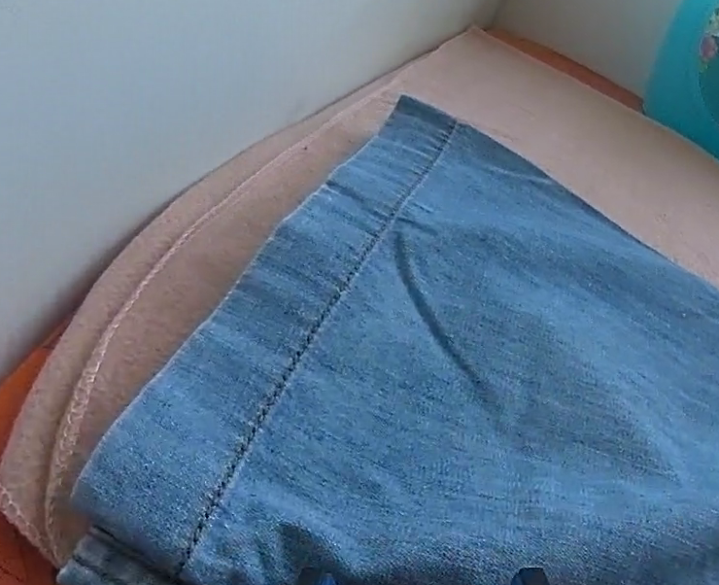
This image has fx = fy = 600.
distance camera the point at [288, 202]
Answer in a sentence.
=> Its depth is about 0.223 m.
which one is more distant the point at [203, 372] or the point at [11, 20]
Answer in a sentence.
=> The point at [203, 372], it's more distant.
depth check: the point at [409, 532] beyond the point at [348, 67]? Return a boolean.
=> false
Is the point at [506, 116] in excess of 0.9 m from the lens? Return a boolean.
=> false
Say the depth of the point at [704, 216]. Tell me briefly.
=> 0.348 m from the camera.
